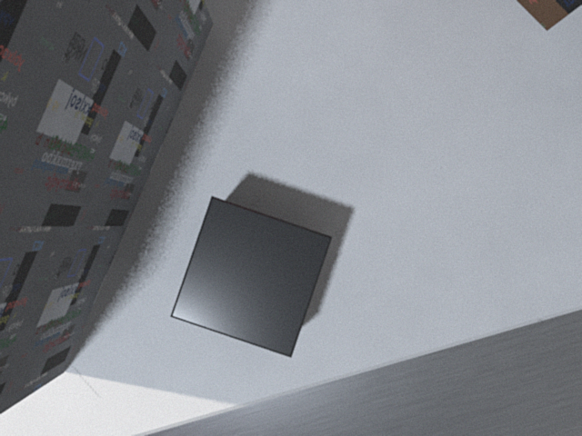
the cube at column 251, row 276 distance from viewpoint: 22 cm
the surface at column 275, row 290 distance from viewpoint: 22 cm
the surface at column 87, row 286 distance from viewpoint: 25 cm
the surface at column 217, row 411 distance from viewpoint: 27 cm
the surface at column 125, row 176 distance from viewpoint: 24 cm
the surface at column 336, row 363 distance from viewpoint: 27 cm
